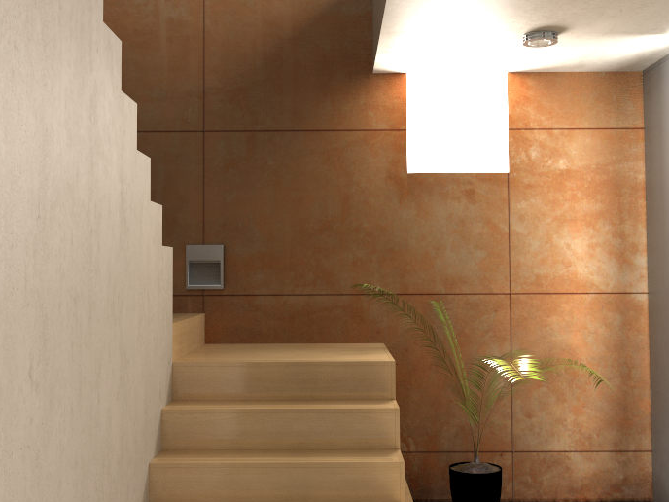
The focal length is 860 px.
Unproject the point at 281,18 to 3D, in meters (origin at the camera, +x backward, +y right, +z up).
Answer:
(-5.12, -0.32, 1.39)

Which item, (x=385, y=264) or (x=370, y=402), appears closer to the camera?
(x=370, y=402)

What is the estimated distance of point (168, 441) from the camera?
382cm

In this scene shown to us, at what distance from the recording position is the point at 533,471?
16.6 feet

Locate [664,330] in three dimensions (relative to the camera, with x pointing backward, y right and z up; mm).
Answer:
(-4823, 1837, -440)

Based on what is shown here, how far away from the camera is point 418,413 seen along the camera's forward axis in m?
5.06

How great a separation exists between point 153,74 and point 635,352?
329cm

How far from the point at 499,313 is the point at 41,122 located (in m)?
3.39

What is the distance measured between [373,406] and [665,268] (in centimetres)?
199

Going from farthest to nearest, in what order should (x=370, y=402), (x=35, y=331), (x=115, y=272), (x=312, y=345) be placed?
(x=312, y=345) > (x=370, y=402) > (x=115, y=272) > (x=35, y=331)

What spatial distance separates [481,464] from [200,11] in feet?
10.1

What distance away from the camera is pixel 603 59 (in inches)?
190

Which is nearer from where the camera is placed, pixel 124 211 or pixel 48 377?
pixel 48 377

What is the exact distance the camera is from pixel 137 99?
5110 millimetres

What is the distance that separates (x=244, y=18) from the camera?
512 cm

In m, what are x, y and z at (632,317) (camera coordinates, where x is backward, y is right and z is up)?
(-5.08, 1.75, -0.39)

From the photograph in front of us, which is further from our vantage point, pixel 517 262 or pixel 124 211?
pixel 517 262

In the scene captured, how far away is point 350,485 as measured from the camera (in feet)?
11.7

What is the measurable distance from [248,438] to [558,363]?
6.92 ft

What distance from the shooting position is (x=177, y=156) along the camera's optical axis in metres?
5.10

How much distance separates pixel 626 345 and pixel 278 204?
220cm

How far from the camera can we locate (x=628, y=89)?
5105mm

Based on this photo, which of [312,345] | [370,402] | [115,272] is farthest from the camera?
[312,345]
